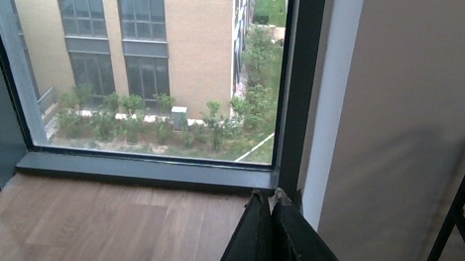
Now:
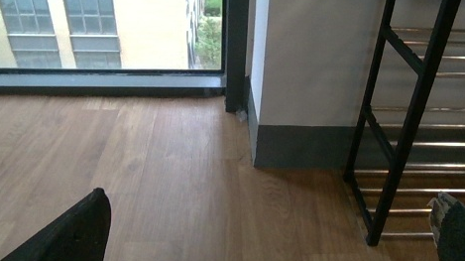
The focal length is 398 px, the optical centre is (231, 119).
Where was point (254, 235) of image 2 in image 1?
hidden
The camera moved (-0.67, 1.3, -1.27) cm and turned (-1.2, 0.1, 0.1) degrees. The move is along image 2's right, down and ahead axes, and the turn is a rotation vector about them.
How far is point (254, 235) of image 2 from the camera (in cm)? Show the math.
Same point in image 1: hidden, so can't triangulate
Depth by eye ≈ 72.6 cm
